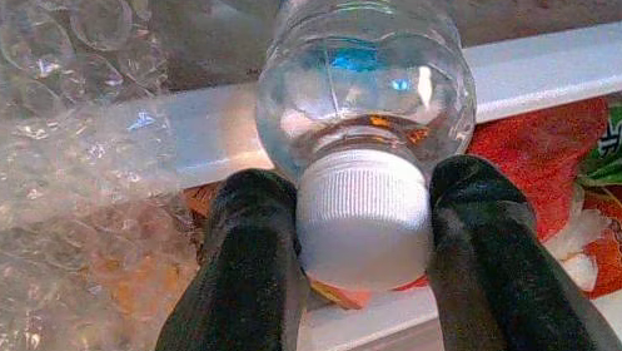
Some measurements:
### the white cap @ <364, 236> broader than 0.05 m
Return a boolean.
false

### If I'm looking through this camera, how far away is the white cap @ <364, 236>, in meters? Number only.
0.085

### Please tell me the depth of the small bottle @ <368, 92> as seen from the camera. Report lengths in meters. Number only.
0.107

